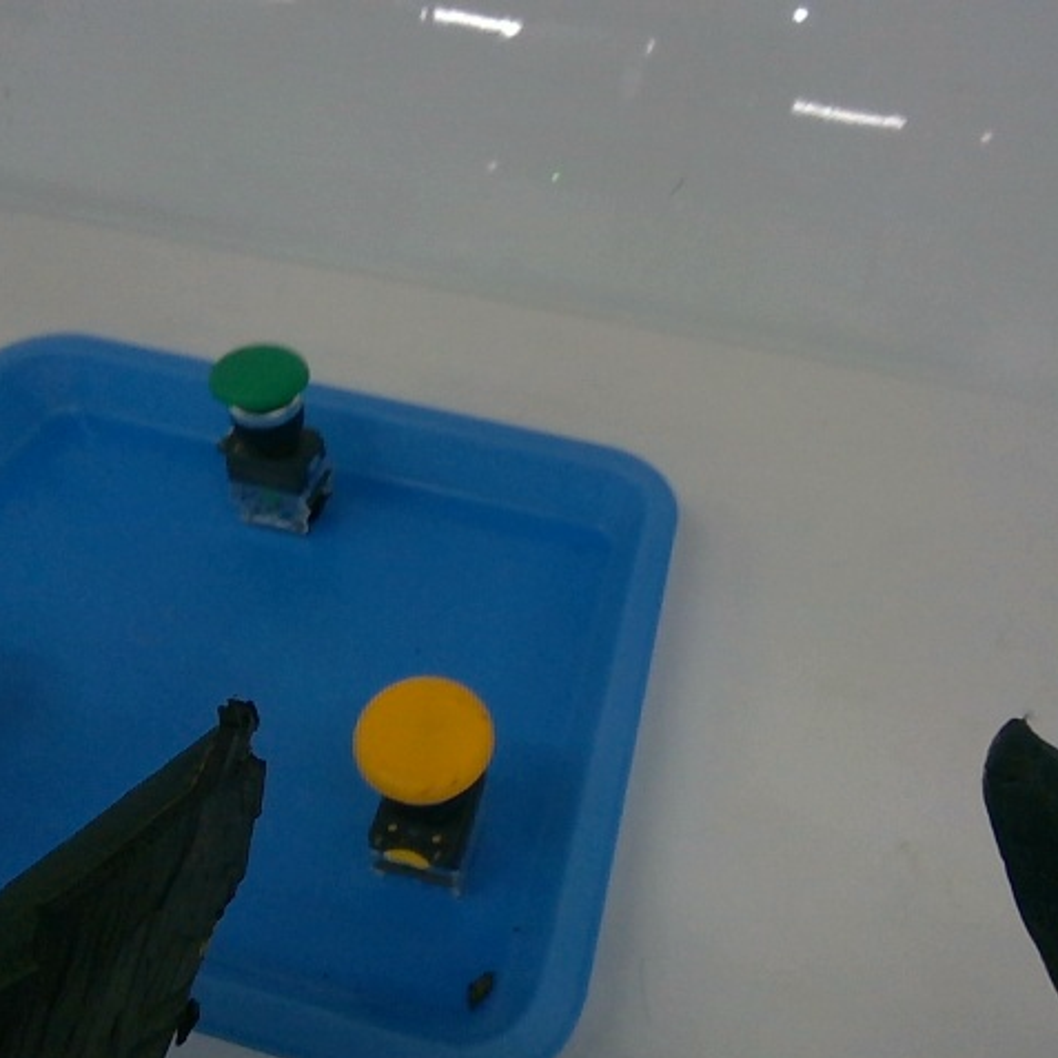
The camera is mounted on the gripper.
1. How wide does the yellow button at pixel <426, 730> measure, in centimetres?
It's about 3.7 centimetres across.
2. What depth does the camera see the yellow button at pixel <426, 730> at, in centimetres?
Its depth is about 24.4 centimetres.
